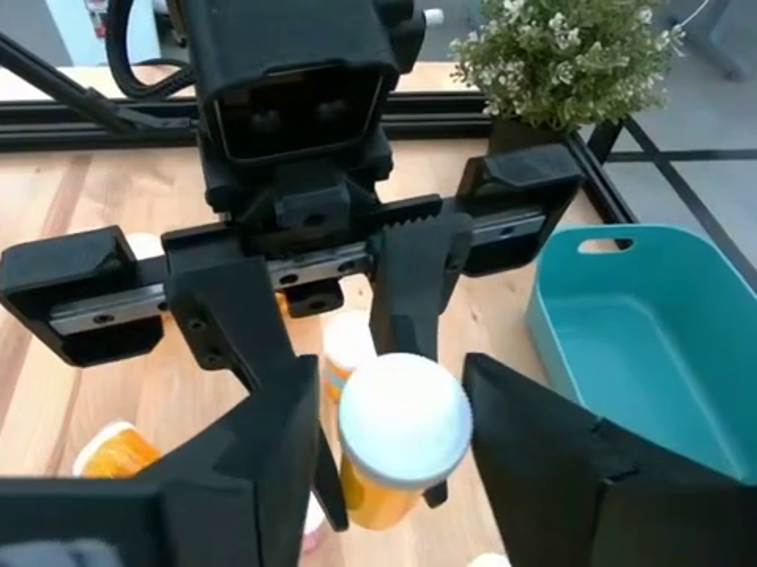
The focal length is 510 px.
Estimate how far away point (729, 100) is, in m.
2.365
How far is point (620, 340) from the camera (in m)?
0.424
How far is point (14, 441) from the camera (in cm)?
35.5
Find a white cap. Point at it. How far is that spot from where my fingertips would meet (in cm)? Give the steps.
Where the fingertips would meet: at (388, 373), depth ~ 10.9 cm
White cap: at (406, 424), depth ~ 9.5 cm
Forward = object depth - fingertip depth = 9.5 - 10.9 = -1.4 cm
Right of the fingertips ~ 0.2 cm
Down from the fingertips ~ 0.7 cm
Distance = sqrt(forward**2 + right**2 + down**2) = sqrt((-1.4)**2 + 0.2**2 + 0.7**2) = 1.6 cm
